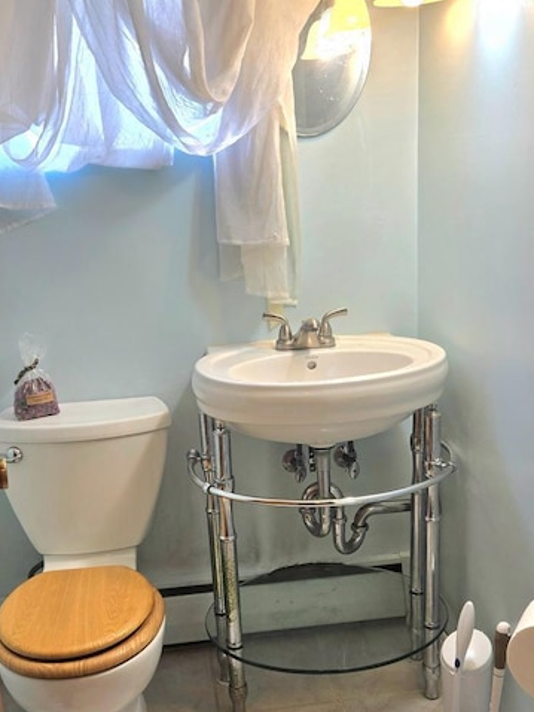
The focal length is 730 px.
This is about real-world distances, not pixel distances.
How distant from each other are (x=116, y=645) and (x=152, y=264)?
973mm

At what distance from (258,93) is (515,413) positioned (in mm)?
923

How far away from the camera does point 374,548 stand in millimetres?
2186

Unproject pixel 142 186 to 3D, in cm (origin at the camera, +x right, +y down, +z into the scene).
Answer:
(-32, -43, 190)

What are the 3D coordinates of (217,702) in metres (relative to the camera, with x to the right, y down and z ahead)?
(-0.13, 0.90, 1.86)

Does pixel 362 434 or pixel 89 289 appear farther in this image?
pixel 89 289

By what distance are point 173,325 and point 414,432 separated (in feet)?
2.28

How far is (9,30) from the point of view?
1617 millimetres

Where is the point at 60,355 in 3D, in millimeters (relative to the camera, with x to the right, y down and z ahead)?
(-553, -1, 1938)

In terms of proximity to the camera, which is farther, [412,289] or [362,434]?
[412,289]

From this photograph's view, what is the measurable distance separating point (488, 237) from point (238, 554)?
1.15 metres

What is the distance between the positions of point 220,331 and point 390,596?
2.95 ft

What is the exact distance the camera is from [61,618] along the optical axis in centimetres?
147

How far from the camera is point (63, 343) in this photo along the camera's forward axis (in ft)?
6.34

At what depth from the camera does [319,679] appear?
6.35 ft

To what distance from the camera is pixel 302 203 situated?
77.3 inches

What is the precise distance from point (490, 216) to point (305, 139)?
0.58 metres

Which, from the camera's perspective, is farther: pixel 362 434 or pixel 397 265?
pixel 397 265

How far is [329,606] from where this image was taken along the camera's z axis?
204 cm

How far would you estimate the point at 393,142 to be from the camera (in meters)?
1.97

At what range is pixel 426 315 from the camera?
6.57ft
